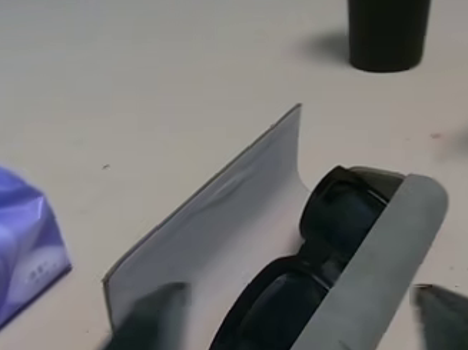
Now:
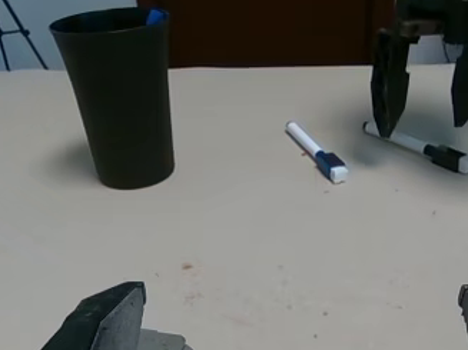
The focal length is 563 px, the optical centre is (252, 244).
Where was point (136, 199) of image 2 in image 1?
[384, 81]
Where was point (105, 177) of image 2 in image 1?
[356, 60]
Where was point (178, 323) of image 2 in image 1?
[428, 176]
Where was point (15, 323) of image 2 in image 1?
hidden
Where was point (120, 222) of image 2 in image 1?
[371, 97]
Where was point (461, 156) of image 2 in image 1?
out of view
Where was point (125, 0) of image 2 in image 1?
out of view
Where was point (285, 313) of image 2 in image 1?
out of view
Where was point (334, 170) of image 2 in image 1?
out of view
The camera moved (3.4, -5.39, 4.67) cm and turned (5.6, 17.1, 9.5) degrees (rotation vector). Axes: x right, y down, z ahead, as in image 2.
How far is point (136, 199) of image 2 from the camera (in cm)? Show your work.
Same point in image 1: (384, 81)
Lens distortion: small
Without the rotation = (384, 81) rotated by (-5.6, -17.1, -9.5) degrees = (190, 137)
Disparity in y = 137 - 199 = -62 px
Pixels from centre = 137 - 244 = -107 px
Depth = (focal length * move down - pixels from centre * move ahead) / disparity = (563 * (-5.39) - (-107) * 4.67) / (-62) = (-3034.57 - (-499.69)) / (-62) = -2534.88 / (-62) = 40.9 cm
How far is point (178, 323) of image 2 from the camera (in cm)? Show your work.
Same point in image 1: (428, 176)
Lens distortion: small
Without the rotation = (428, 176) rotated by (-5.6, -17.1, -9.5) degrees = (246, 220)
Disparity in y = 220 - 323 = -103 px
Pixels from centre = 220 - 244 = -24 px
Depth = (focal length * move down - pixels from centre * move ahead) / disparity = (563 * (-5.39) - (-24) * 4.67) / (-103) = (-3034.57 - (-112.08)) / (-103) = -2922.49 / (-103) = 28.4 cm
